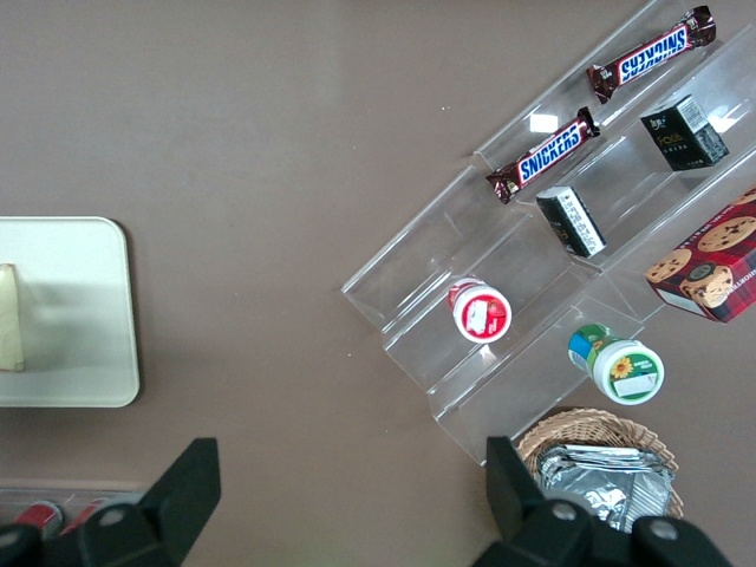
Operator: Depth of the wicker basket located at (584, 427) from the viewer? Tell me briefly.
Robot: 61.6 centimeters, roughly.
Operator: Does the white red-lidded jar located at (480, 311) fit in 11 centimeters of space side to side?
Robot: yes
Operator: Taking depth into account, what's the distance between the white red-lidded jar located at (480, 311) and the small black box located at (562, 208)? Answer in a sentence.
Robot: I get 12.5 centimeters.
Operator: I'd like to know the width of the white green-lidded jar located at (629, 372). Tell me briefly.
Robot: Around 4.7 centimeters across.
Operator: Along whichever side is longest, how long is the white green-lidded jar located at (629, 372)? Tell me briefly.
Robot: 8.0 centimeters or so.
